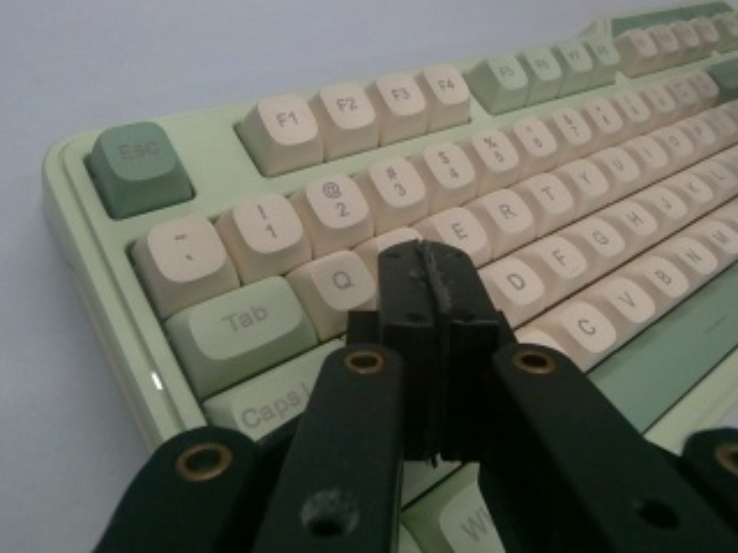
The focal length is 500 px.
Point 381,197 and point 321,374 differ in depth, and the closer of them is point 321,374.
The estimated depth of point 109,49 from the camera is eighteen centimetres.
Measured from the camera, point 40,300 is thirteen centimetres away.
